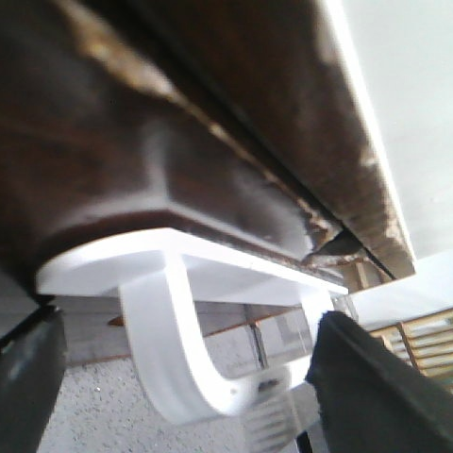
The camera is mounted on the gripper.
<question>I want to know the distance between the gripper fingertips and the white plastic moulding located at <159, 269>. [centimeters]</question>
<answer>3</answer>
